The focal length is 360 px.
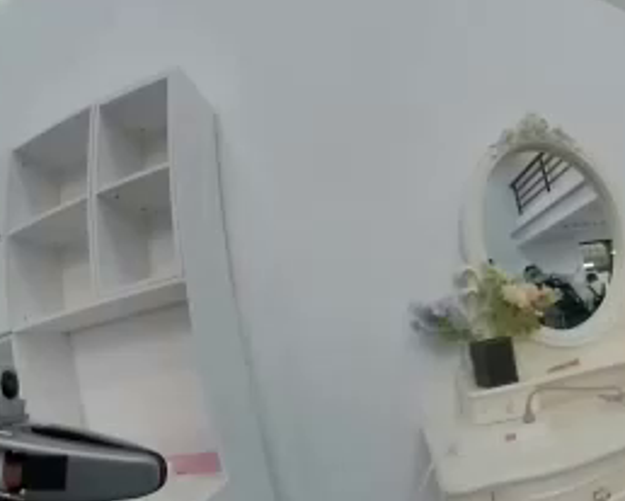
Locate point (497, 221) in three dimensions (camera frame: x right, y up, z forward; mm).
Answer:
(549, 105, 1024)

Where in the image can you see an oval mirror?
[546, 226]

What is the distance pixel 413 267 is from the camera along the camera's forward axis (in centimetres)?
103.8

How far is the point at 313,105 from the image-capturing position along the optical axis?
120.4cm

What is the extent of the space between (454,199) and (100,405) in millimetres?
1388

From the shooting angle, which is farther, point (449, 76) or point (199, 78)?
point (199, 78)

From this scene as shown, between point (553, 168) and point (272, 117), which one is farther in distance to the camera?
point (272, 117)

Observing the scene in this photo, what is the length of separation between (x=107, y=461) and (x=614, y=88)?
5.182 ft

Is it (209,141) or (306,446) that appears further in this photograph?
(209,141)

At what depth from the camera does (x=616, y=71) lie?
101.8 centimetres

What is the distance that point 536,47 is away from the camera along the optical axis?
109.2 cm

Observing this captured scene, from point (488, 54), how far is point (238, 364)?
1278mm

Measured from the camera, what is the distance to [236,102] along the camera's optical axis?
1.274m

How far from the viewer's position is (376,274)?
1.057 metres

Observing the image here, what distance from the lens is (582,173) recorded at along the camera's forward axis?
98.8 cm

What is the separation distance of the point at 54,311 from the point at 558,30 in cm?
207.8

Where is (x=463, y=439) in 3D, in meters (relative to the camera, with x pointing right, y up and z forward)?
(0.347, -0.439, 0.728)

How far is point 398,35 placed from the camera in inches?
47.07
